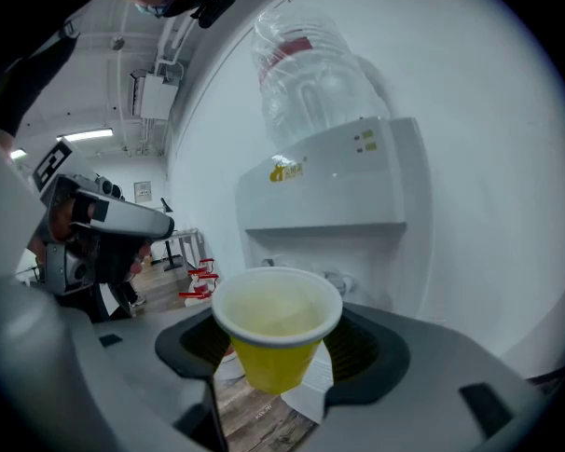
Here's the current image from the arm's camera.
depth of point (211, 234) (millimetres) = 1125
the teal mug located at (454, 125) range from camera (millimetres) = no teal mug in view
measured depth of point (403, 269) (millimetres) = 106
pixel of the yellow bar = no yellow bar visible
taps in view = yes
